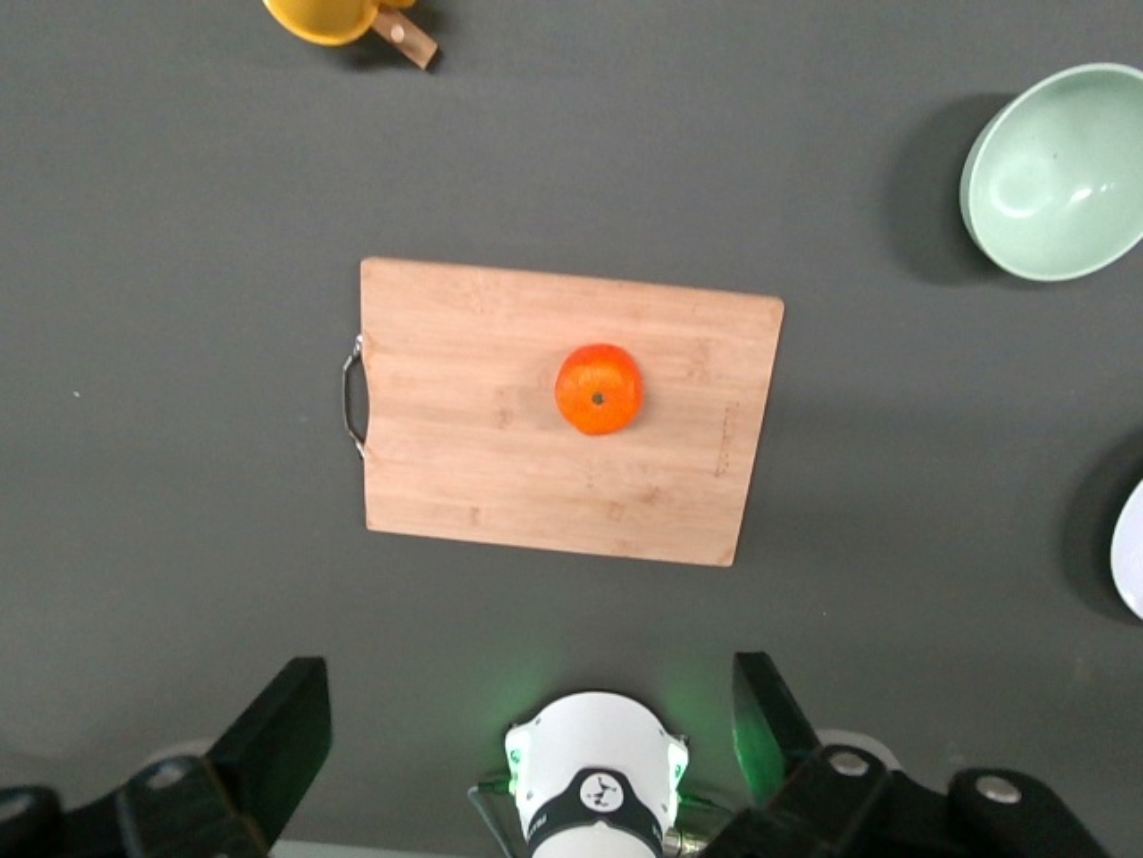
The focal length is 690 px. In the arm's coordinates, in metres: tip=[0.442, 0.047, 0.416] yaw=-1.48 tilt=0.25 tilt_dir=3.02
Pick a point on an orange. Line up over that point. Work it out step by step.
Orange: at (597, 383)
Going straight down, the gripper lands at: (588, 355)
Error right in the picture ~ 0.006 m
Error up in the picture ~ -0.018 m
Picture right, in the arm's axes = (cos(yaw), sin(yaw)) = (cos(-1.48), sin(-1.48)) = (0.091, -0.996)
Picture up, in the arm's axes = (-sin(yaw), cos(yaw)) = (0.996, 0.091)
Move = error right * picture right + error up * picture up = 0.006 * (0.091, -0.996) + (-0.018) * (0.996, 0.091) = (-0.017, -0.008) m
Target = tip + move = (0.442, 0.047) + (-0.017, -0.008) = (0.425, 0.039) m
Distance to move = sqrt((-0.017)**2 + (-0.008)**2) = 0.019 m
Already lined up (within 0.02 m)? 0.019 < 0.02, so yes
